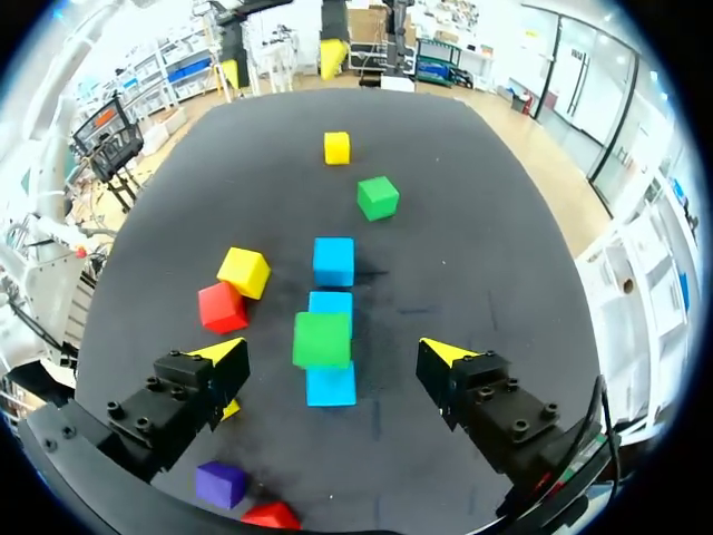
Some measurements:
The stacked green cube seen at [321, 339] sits 4.8 in from the camera.
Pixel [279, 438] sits 5.4 in from the camera.
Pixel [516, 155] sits 67.4 in from the camera.
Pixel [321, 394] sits 5.2 in from the camera.
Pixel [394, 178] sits 10.8 in from the camera.
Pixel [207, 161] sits 12.5 in from the camera.
